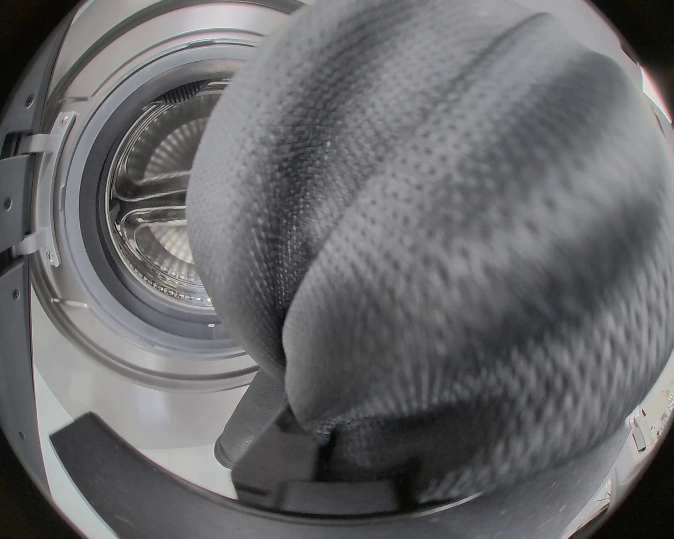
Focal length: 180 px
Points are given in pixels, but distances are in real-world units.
### Checking: how far is pixel 190,360 from pixel 193,384?
4.6 cm

### How far do you reckon pixel 230,367 is from pixel 227,370?
0.7 cm

### How far from the camera would you say pixel 190,360 is?
16.2 cm

### What depth does the camera see pixel 218,410 at?
20.8 cm

### Distance, pixel 187,346 to pixel 178,204?
32.4 cm

